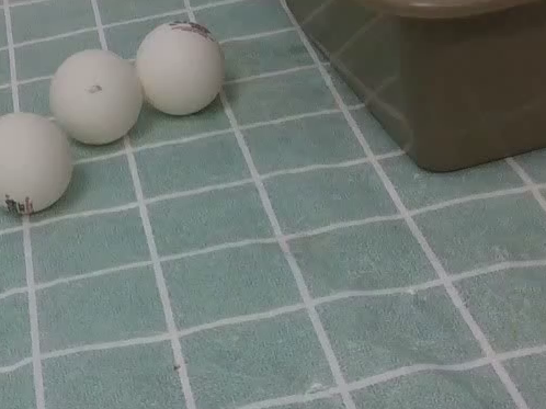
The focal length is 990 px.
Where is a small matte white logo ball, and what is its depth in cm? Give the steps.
Location: (22, 161)
Opposite edges: (22, 113), (22, 214)
Size in pixels = 214 - 113 = 101 px
Physical size ≈ 4.0 cm
Distance = focal length × physical size / size in pixels = 990 × 4.0 / 101 = 39.2 cm
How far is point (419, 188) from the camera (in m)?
0.38
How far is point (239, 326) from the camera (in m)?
0.34
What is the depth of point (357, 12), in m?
0.37
